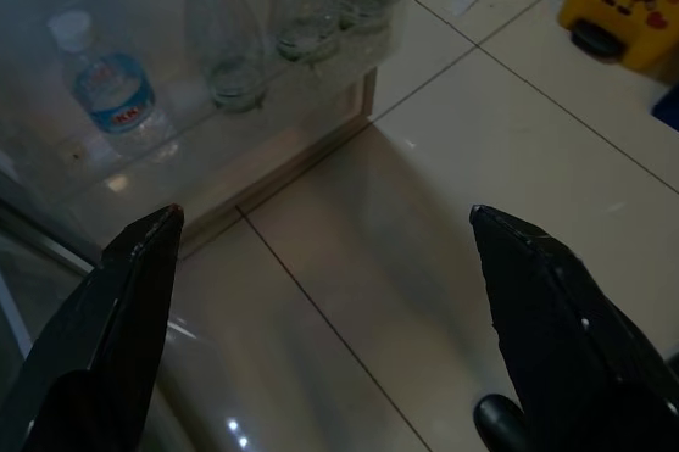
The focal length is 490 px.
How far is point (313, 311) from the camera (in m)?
0.733
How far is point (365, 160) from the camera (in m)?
0.812
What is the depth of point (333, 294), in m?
0.740
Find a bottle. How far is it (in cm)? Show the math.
Position in the image: (224, 44)
Opposite edges: (185, 32), (257, 24)
Span in pixels = √((257 − 185)² + (32 − 24)²) = 72 px
Actual span ≈ 5.9 cm
Depth = focal length × actual span ÷ span in pixels = 490 × 5.9 ÷ 72 = 40.2 cm
